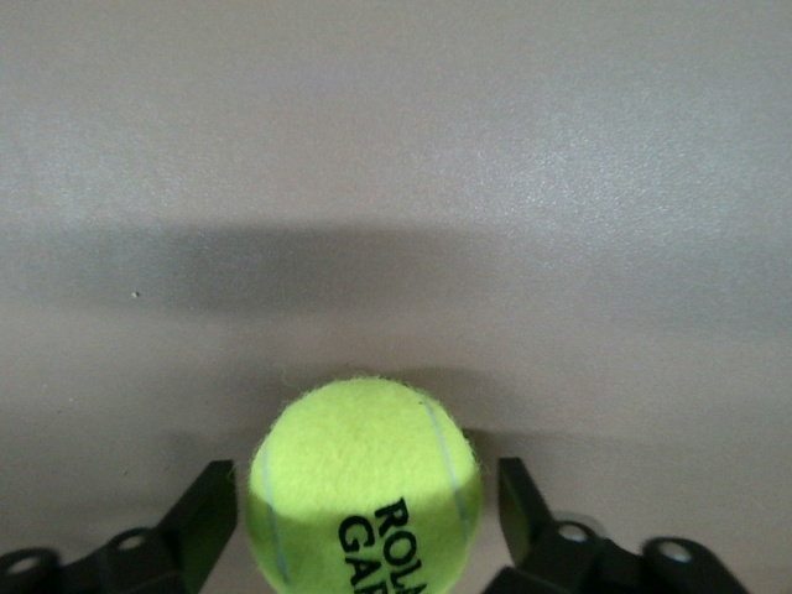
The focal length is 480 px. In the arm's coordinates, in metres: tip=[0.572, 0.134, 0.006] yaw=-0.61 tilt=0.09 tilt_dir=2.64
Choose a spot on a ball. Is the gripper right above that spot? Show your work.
Ball: pixel (366, 489)
Spot straight below the gripper: (367, 473)
Offset right in the image ~ 0.006 m
Offset up in the image ~ 0.018 m (as if seen from straight overhead; perspective puts the point's pixel below the landing spot)
Image right, in the arm's axes = (cos(yaw), sin(yaw)) = (cos(-0.61), sin(-0.61)) = (0.820, -0.573)
Image up, in the arm's axes = (-sin(yaw), cos(yaw)) = (0.573, 0.820)
Move = offset right * image right + offset up * image up = 0.006 * (0.820, -0.573) + 0.018 * (0.573, 0.820) = (0.015, 0.011) m
Target = tip + move = (0.572, 0.134) + (0.015, 0.011) = (0.587, 0.145) m
Distance to move = sqrt(0.015**2 + 0.011**2) = 0.019 m
Lined up (within 0.02 m)? 0.019 < 0.02, so yes
